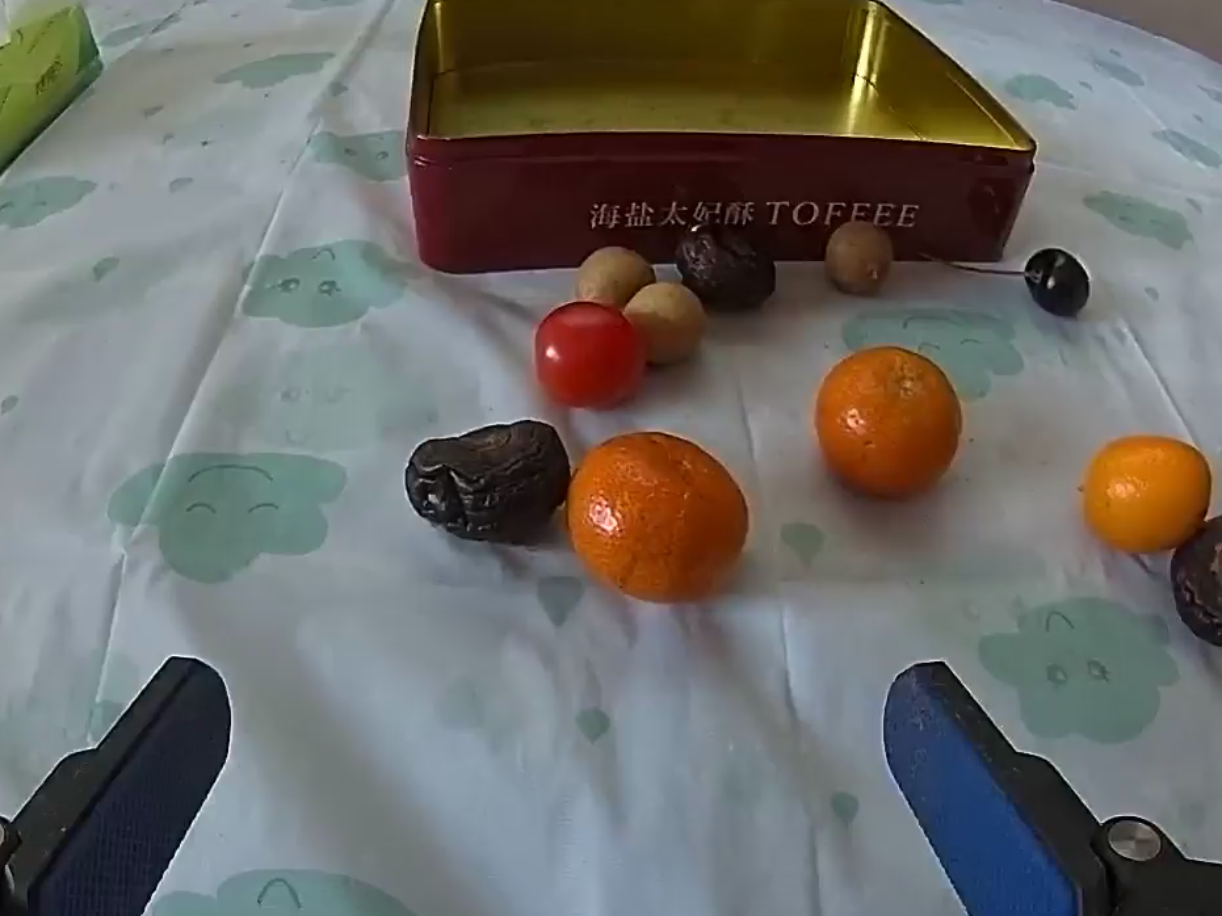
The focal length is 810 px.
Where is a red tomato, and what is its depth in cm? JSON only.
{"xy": [591, 353], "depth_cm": 21.7}
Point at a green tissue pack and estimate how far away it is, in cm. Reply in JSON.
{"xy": [15, 62], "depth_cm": 34.3}
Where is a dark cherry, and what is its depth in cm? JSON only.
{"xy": [1058, 281], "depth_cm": 25.5}
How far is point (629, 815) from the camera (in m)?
0.15
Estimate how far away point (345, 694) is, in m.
0.17
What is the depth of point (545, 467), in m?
0.19
